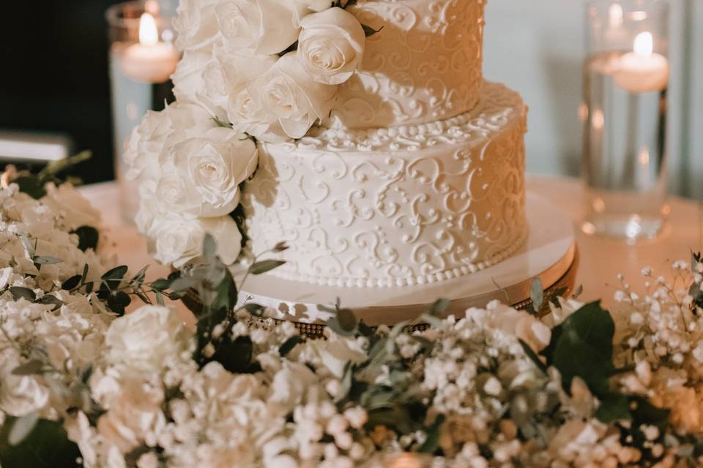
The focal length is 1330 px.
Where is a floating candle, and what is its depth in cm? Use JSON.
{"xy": [149, 55], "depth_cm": 165.7}
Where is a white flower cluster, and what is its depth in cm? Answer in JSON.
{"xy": [188, 182], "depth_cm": 122.3}
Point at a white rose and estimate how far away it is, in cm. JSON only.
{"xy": [206, 173], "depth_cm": 121.1}
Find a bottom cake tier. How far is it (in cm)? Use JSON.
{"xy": [396, 199], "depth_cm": 121.3}
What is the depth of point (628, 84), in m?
1.56
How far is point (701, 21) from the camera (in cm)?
178.2
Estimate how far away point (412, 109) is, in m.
1.23
